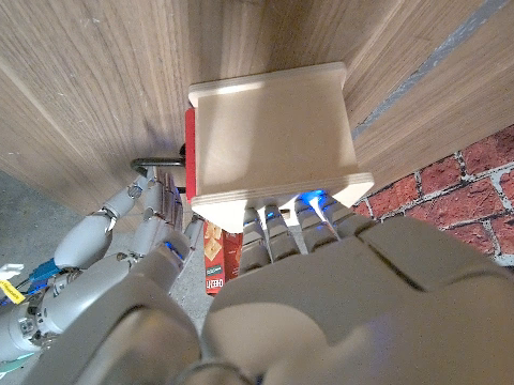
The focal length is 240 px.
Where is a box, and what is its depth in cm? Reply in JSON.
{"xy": [271, 127], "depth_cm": 19.6}
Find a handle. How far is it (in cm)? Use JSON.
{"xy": [153, 164], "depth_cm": 25.2}
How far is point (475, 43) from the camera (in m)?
0.211
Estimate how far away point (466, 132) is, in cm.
36.1
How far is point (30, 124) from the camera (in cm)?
25.3
